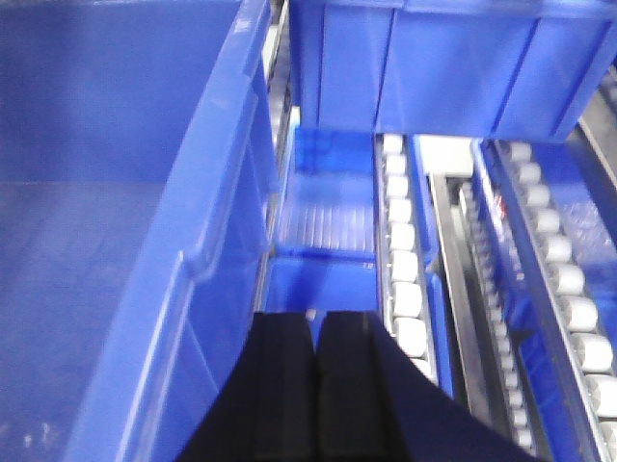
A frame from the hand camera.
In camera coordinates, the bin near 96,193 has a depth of 42.2 centimetres.
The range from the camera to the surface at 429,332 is 40.0 centimetres.
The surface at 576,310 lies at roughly 41.8 centimetres from the camera.
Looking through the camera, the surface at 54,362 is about 32.3 centimetres away.
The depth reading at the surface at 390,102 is 51.4 centimetres.
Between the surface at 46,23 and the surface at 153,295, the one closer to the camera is the surface at 153,295.
